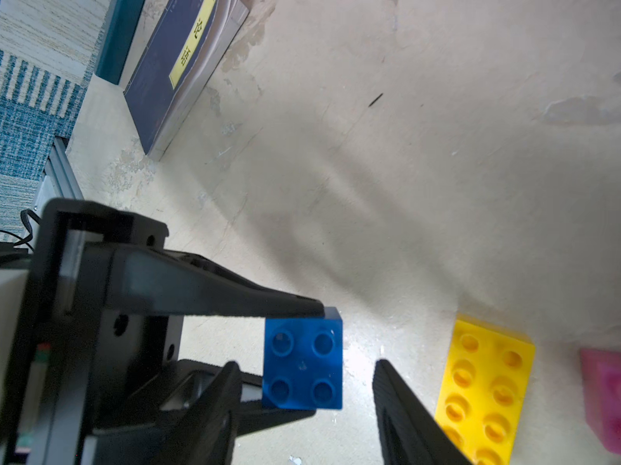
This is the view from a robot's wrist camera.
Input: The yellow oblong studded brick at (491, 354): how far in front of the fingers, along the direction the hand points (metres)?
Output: 0.024 metres
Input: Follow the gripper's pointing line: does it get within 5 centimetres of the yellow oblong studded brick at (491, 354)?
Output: no
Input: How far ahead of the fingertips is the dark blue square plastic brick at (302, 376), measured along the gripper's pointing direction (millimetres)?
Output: 6 millimetres
